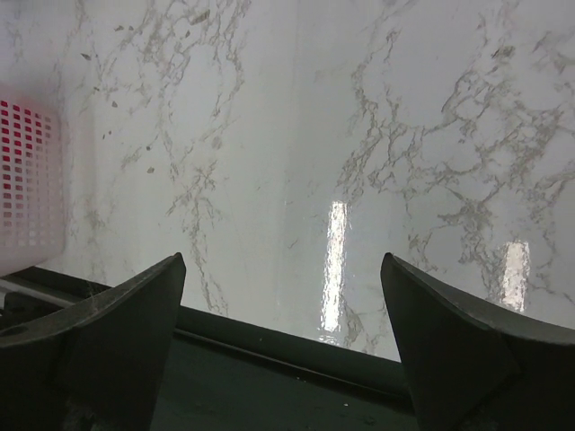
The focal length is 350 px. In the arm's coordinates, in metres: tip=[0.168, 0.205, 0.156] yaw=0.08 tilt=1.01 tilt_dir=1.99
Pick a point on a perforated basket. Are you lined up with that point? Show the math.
Perforated basket: at (30, 168)
Where the gripper would land if lowered vertically: (369, 251)
Error right in the image ≈ -0.382 m
Error up in the image ≈ 0.096 m
Image right, in the arm's axes = (cos(yaw), sin(yaw)) = (cos(0.08), sin(0.08)) = (0.997, 0.080)
Image up, in the arm's axes = (-sin(yaw), cos(yaw)) = (-0.080, 0.997)
Move = error right × image right + error up × image up = -0.382 × (0.997, 0.080) + 0.096 × (-0.080, 0.997) = (-0.389, 0.065) m
Goal = tip + move = (0.168, 0.205) + (-0.389, 0.065) = (-0.221, 0.270) m
Length of the move = √((-0.389)² + 0.065²) = 0.394 m
Lined up (within 0.02 m)? 0.394 ≥ 0.02, so no
